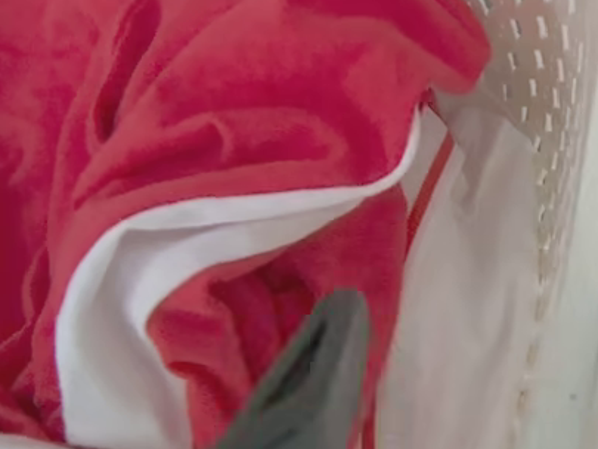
**Checking: how far is the spot at [235, 43] from my camera right now in millimetres?**
164

**camera distance: the spot at [532, 9] less than the spot at [34, 167]? (yes/no)**
yes

**What's the camera's distance to the spot at [216, 208] in millimetres?**
149

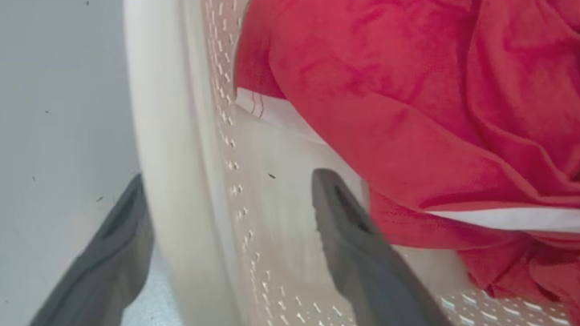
**Checking: how far is the spot at [553, 311] from my camera right now in millimetres?**
196

**What's the camera's distance to the spot at [310, 90] in millimetres?**
188

